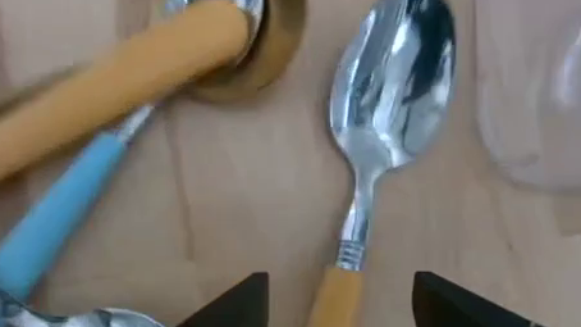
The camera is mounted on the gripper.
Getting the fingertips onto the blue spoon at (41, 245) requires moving 3.4 inches left, 0.2 inches up and 0.6 inches forward.
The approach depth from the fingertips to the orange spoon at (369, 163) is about 1.8 inches.
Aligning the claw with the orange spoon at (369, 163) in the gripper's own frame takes 0.5 inches right and 0.9 inches up.
